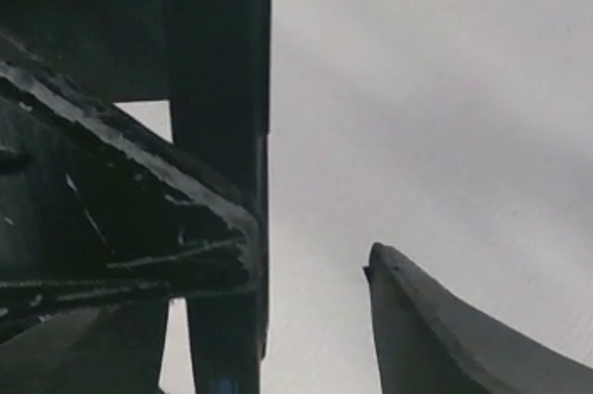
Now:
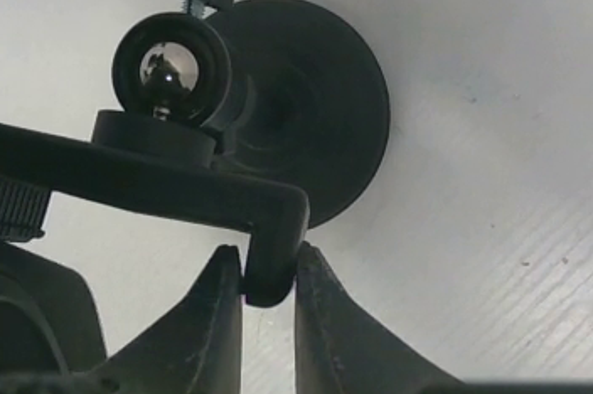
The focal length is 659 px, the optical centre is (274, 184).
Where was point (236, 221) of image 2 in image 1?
moved
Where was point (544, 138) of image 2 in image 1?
out of view
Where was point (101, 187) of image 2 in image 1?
moved
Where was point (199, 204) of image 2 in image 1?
moved
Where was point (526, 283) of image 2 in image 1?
out of view
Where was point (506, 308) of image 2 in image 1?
out of view
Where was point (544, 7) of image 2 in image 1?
out of view
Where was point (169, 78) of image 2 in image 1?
out of view
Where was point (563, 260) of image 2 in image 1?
out of view
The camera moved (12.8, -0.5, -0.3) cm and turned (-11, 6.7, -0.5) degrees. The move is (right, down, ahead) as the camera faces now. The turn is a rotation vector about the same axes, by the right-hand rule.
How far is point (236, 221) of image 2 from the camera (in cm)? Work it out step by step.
Same point in image 1: it moved, so can't triangulate
Estimated depth ≈ 12.9 cm
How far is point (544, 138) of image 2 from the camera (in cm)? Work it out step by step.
Same point in image 1: out of view, so can't triangulate
Estimated depth ≈ 29.2 cm
